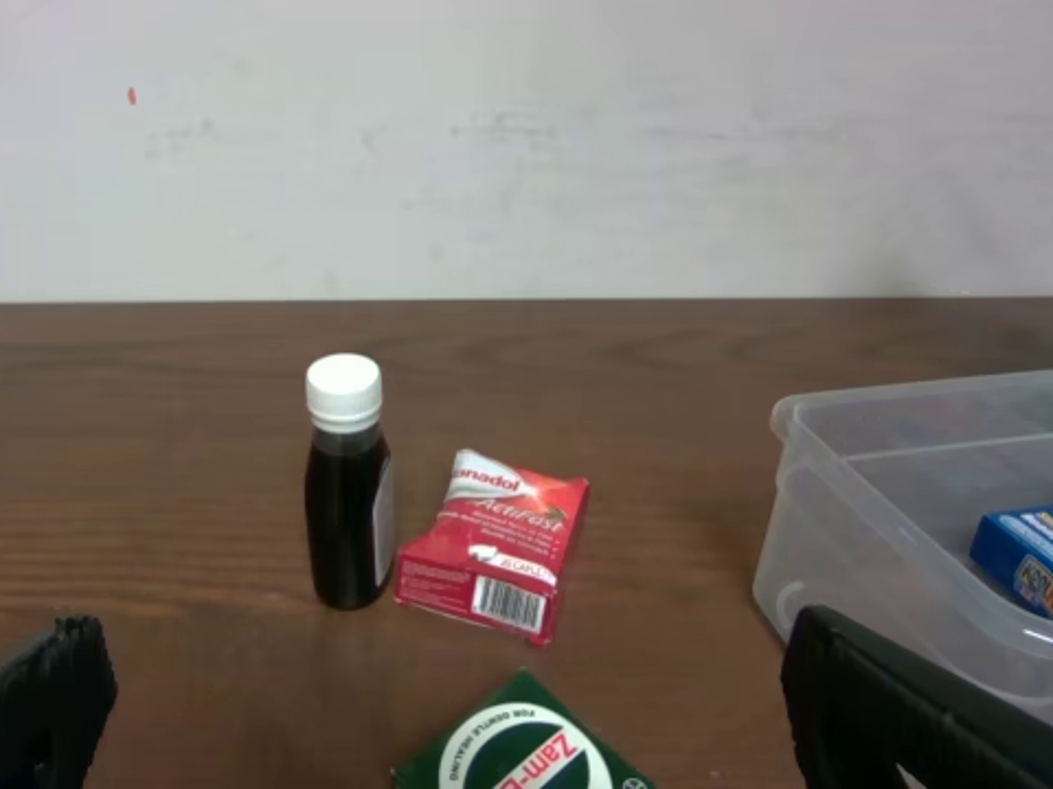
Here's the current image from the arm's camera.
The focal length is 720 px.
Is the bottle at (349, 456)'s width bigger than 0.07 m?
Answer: No
